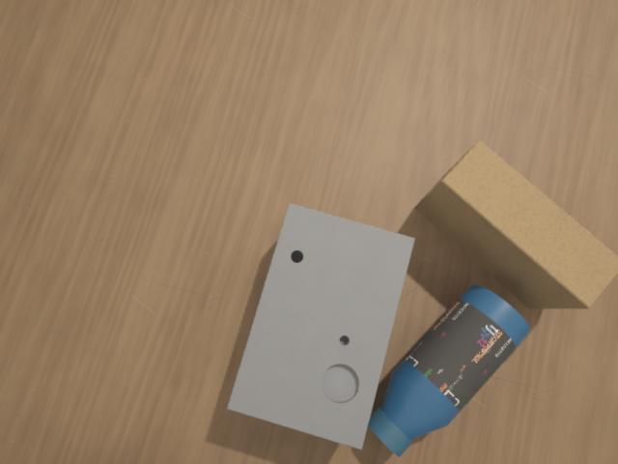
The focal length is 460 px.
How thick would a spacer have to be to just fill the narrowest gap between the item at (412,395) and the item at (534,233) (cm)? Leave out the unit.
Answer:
2.1
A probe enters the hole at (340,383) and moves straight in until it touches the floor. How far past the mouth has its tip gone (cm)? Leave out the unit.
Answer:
0.5
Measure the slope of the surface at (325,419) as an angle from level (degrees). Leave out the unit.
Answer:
0
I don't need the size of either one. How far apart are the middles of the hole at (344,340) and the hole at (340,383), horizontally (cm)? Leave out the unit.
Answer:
2.5
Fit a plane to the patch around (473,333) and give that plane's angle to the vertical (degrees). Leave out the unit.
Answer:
71
